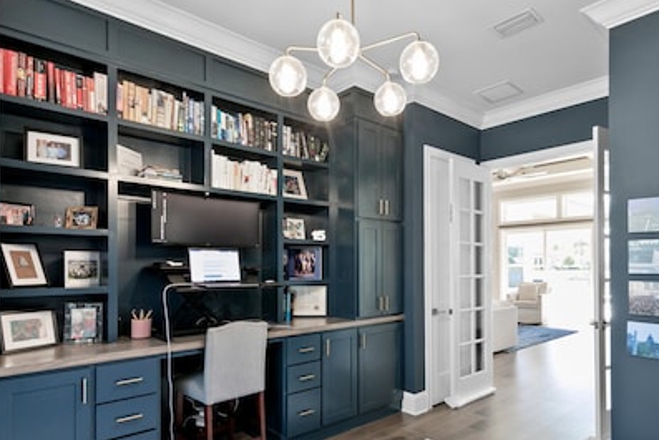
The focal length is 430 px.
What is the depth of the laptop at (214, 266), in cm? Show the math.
Endpoints: (188, 265), (240, 265)
Real size ≈ 37.5 cm
Apparent size = 240 - 188 = 52 px
Distance from the camera = focal length × real size / apparent size = 430 × 37.5 / 52 = 310.1 cm
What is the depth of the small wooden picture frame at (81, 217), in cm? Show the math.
Endpoints: (64, 217), (98, 217)
Real size ≈ 20.2 cm
Apparent size = 98 - 64 = 34 px
Distance from the camera = focal length × real size / apparent size = 430 × 20.2 / 34 = 255.5 cm
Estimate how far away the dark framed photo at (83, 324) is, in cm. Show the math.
Endpoints: (83, 302), (83, 342)
Real size ≈ 23.8 cm
Apparent size = 342 - 302 = 40 px
Distance from the camera = focal length × real size / apparent size = 430 × 23.8 / 40 = 255.8 cm
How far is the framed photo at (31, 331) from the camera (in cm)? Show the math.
Endpoints: (0, 331), (56, 331)
Real size ≈ 31.3 cm
Apparent size = 56 - 0 = 56 px
Distance from the camera = focal length × real size / apparent size = 430 × 31.3 / 56 = 240.3 cm
